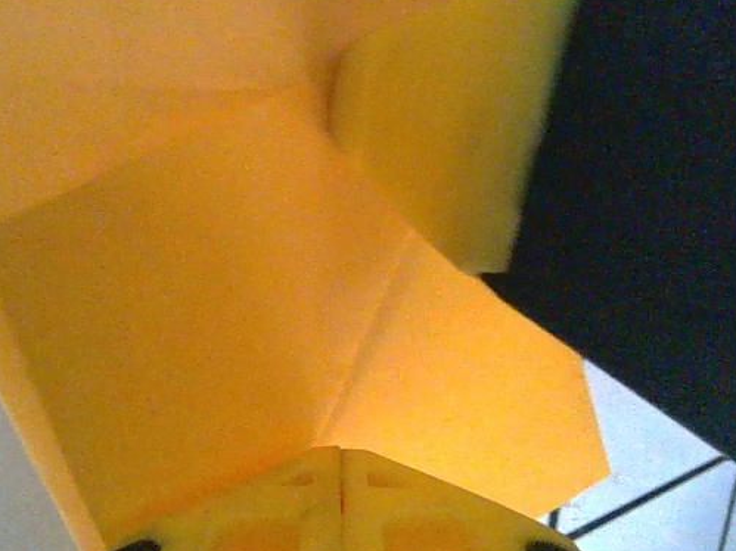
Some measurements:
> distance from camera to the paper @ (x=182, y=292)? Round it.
8 cm
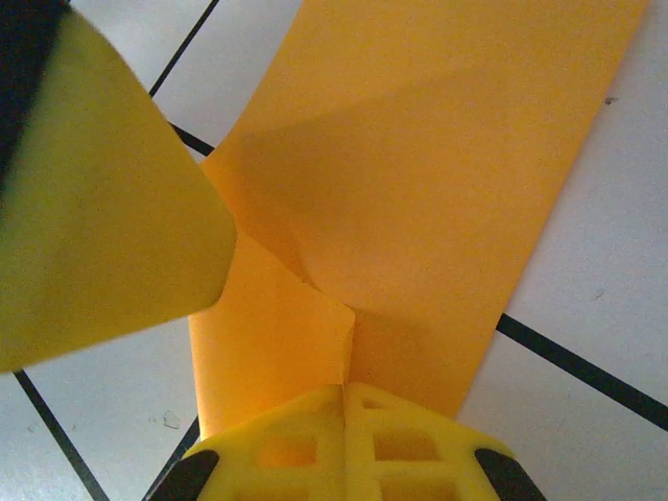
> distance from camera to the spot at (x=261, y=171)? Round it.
13 cm
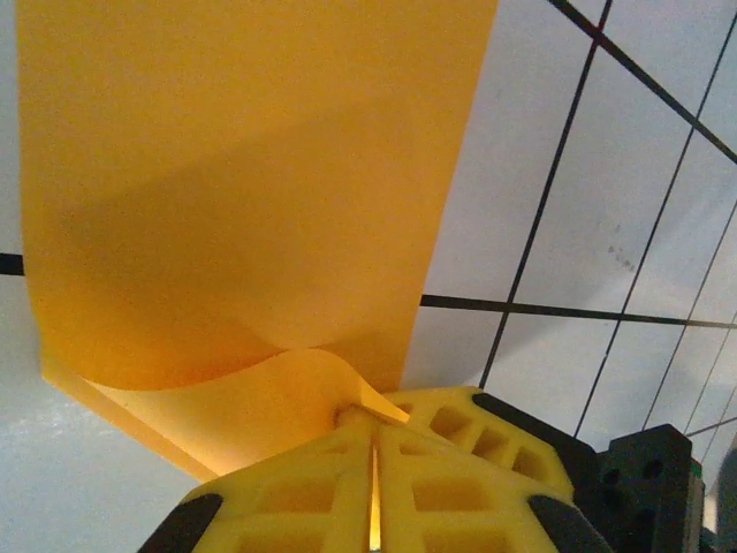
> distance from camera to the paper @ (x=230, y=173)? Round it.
10 cm
